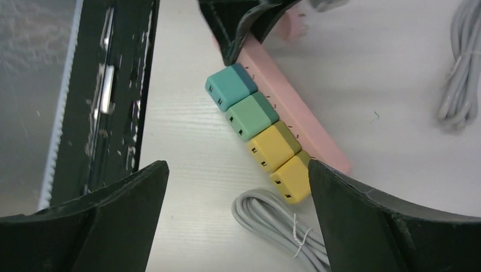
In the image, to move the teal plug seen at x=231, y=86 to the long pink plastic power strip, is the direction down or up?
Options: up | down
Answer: down
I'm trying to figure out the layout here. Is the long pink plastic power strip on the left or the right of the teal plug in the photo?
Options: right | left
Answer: right
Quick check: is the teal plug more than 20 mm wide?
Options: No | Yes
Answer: Yes
